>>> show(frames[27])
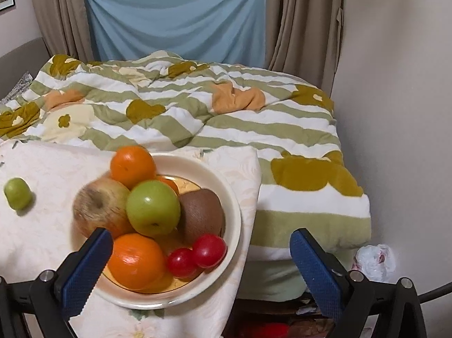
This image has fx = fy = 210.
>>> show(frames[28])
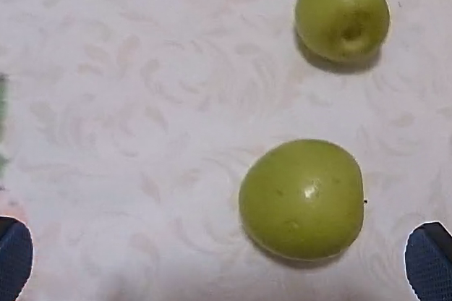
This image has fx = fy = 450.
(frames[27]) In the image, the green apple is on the left.
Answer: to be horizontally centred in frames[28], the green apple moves left.
